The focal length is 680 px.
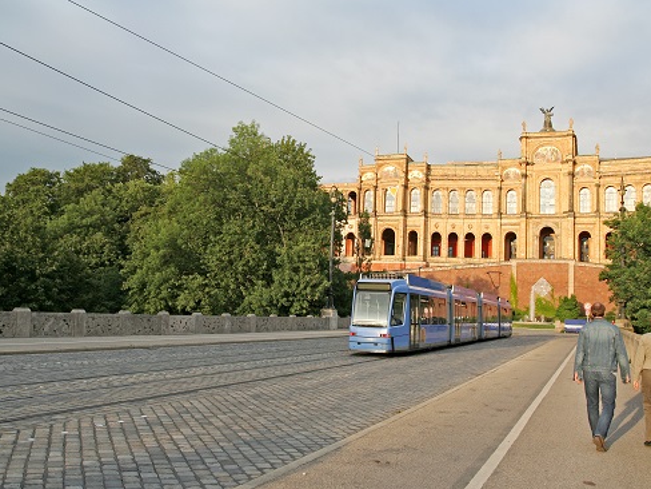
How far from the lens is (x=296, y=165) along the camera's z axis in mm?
58852

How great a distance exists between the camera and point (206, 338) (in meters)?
31.9

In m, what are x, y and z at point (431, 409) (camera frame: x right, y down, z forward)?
(1.77, 2.75, 11.36)

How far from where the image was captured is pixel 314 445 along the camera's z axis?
826 centimetres

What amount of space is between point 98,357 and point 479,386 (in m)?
11.4

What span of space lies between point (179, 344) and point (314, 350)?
5317 millimetres

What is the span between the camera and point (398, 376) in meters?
17.3

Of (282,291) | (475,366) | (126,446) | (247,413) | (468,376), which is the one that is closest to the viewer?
(126,446)

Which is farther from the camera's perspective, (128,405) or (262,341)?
(262,341)

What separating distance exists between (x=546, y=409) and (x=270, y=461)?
21.5 feet

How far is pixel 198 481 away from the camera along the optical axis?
20.8 ft

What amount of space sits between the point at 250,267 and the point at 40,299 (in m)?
15.9

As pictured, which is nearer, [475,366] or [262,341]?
[475,366]

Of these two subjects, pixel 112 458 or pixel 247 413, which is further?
pixel 247 413

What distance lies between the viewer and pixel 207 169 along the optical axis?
5814cm

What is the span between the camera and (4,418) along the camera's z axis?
926 cm

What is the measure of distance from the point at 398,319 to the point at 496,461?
1665 centimetres

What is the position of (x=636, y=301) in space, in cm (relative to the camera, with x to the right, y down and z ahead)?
(1967, 358, 4276)

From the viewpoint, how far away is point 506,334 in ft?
166

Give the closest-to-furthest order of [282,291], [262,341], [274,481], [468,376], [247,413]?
[274,481]
[247,413]
[468,376]
[262,341]
[282,291]

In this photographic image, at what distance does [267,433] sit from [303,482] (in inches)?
104

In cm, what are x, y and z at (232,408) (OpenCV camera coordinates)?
(-148, 261, 1090)

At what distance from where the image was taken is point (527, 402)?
12.9m
